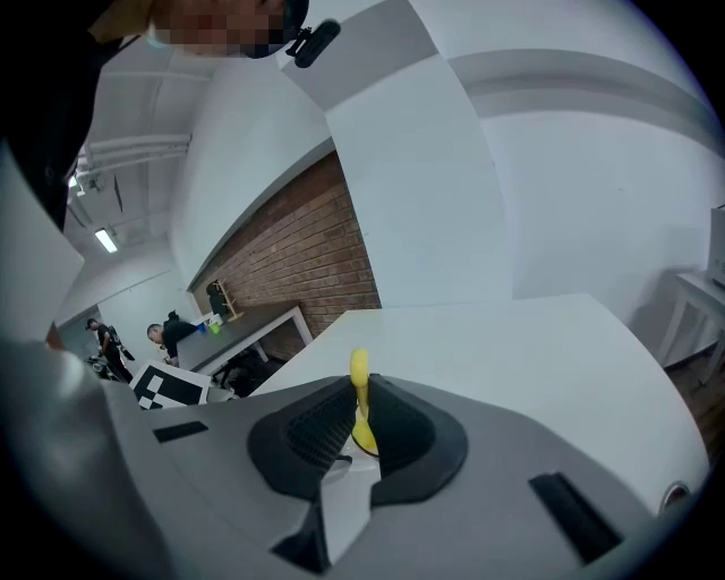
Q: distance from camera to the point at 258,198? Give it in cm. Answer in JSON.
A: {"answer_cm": 78.8}
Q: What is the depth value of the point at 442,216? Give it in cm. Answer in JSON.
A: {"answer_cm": 39.7}
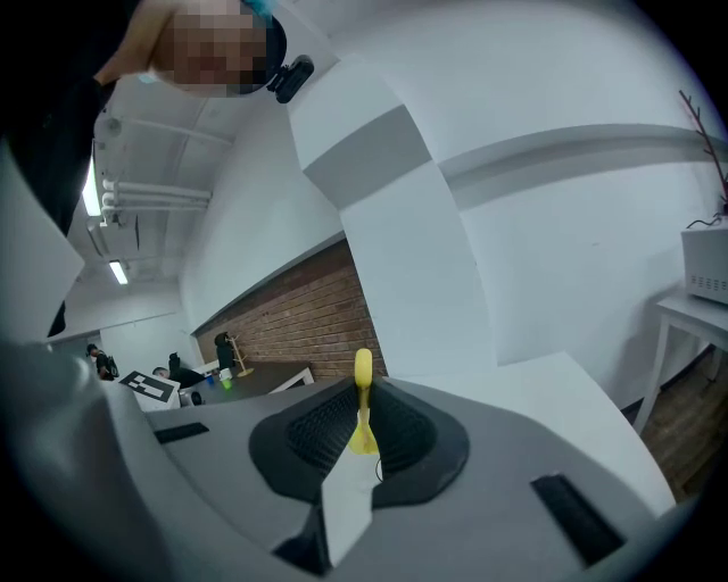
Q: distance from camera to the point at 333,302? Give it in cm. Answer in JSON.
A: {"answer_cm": 97.4}
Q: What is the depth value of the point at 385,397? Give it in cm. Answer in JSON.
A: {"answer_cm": 8.4}
